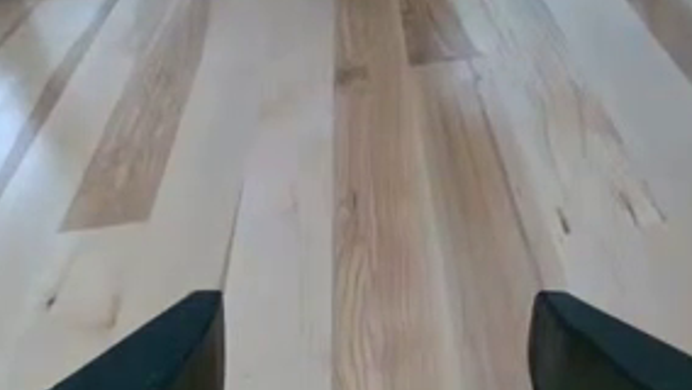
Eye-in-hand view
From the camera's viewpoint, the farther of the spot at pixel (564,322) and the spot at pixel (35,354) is the spot at pixel (35,354).
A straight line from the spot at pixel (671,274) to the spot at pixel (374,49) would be 242 mm long.
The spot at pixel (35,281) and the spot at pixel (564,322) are 300 mm apart.
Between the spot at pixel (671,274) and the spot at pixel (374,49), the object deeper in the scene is the spot at pixel (374,49).
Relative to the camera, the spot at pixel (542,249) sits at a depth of 310 mm.
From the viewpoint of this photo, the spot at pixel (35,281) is 345 mm away.
